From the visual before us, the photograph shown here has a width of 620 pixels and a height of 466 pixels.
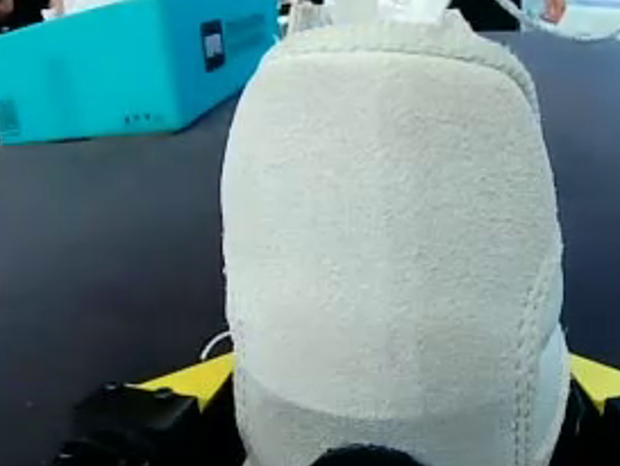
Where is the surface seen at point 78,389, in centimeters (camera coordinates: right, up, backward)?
(-9.7, -6.5, -17.4)

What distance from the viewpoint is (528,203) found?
2.27 inches

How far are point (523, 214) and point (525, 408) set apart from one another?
28 millimetres

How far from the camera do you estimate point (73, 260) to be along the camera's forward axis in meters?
0.265

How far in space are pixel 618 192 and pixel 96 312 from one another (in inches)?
11.90

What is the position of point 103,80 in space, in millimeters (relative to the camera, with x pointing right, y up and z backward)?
(-224, 150, -456)

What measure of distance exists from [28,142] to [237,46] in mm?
299

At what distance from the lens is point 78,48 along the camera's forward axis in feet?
1.458

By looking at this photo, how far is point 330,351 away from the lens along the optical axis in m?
0.062

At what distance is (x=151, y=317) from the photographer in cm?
21.4

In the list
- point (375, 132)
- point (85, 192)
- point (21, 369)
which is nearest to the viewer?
point (375, 132)

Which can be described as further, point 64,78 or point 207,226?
point 64,78

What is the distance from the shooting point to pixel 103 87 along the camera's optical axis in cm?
46.0

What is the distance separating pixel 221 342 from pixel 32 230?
0.204m

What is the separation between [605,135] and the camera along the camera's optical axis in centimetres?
33.4

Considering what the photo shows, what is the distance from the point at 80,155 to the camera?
1.462 feet

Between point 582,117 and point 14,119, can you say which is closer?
point 582,117

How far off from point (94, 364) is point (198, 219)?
0.418ft

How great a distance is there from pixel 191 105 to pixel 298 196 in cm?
45.6

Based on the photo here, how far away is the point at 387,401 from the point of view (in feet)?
0.194

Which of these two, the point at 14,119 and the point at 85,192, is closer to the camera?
the point at 85,192

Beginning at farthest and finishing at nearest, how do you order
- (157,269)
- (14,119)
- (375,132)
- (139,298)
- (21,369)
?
(14,119) > (157,269) > (139,298) > (21,369) > (375,132)

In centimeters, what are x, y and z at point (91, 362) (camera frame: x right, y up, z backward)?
(-9.6, -5.7, -18.8)
